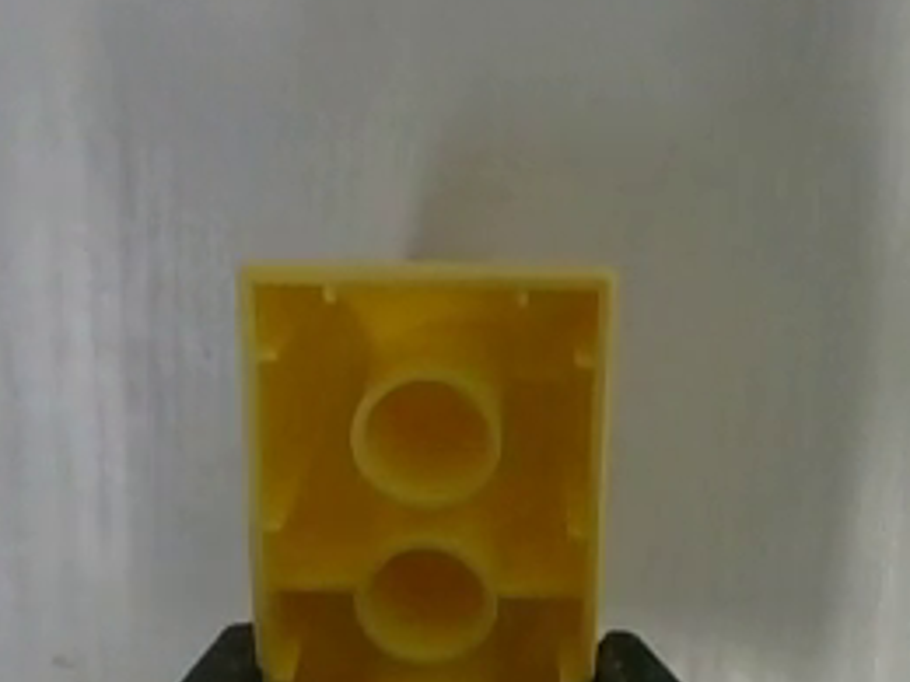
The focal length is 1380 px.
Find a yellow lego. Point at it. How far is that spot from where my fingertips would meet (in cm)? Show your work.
Where the fingertips would meet: at (430, 665), depth ≈ 14.9 cm
Yellow lego: at (425, 396), depth ≈ 11.8 cm
Ahead = object depth − fingertip depth = 11.8 − 14.9 = -3.1 cm
Right of the fingertips ≈ 0.0 cm
Down from the fingertips ≈ -2.7 cm
Straight-line distance = √(ahead² + right² + down²) = √((-3.1)² + 0.0² + (-2.7)²) = 4.1 cm
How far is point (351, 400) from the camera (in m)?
0.12
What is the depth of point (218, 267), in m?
0.15
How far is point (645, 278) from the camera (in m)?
0.15
